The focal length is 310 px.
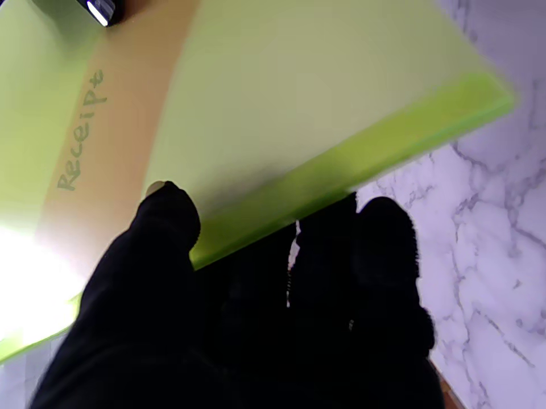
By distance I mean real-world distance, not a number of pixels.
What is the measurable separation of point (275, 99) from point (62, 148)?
0.128 meters

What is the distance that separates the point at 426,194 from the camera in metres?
0.284

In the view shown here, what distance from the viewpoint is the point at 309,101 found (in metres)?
0.122

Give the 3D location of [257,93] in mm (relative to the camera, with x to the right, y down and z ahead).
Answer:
(-7, -46, 130)

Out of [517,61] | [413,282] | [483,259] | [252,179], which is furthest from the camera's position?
[483,259]

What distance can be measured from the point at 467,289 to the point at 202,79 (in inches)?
10.67

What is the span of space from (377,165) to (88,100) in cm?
15.6

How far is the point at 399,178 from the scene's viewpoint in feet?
1.021

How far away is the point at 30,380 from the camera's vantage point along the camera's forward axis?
0.469 m

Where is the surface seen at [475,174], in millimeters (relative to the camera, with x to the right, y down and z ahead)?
(136, -20, 230)

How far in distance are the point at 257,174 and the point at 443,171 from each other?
0.618 feet

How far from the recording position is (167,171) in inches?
5.59

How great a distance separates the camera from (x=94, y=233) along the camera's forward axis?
5.96 inches

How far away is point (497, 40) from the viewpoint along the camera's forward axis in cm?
18.4

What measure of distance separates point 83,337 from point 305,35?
12.5 centimetres

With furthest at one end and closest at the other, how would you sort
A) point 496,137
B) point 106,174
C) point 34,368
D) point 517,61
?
1. point 34,368
2. point 496,137
3. point 517,61
4. point 106,174

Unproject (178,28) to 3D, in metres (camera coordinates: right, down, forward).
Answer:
(-0.046, -0.086, 0.150)

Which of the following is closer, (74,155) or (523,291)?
(74,155)

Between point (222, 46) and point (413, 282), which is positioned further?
point (222, 46)

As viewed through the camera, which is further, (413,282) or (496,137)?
(496,137)

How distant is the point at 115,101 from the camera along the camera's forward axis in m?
0.159

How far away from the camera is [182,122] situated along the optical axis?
143 millimetres

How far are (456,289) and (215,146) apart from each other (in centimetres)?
26.4
